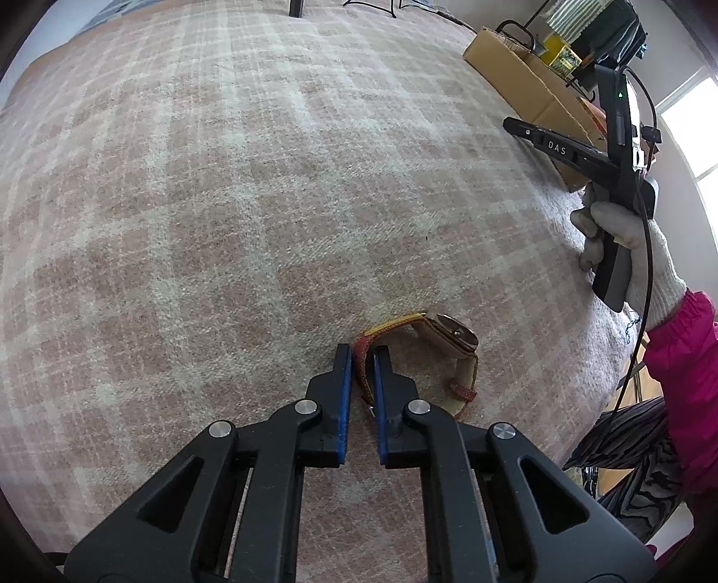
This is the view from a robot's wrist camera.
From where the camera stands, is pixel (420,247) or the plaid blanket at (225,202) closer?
plaid blanket at (225,202)

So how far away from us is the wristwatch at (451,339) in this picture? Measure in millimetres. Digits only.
126

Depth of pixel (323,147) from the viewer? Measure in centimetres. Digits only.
15.0

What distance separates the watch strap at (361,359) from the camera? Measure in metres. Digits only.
0.115

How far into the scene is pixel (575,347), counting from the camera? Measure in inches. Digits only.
7.0

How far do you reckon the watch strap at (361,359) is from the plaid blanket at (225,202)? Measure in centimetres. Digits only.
10.0

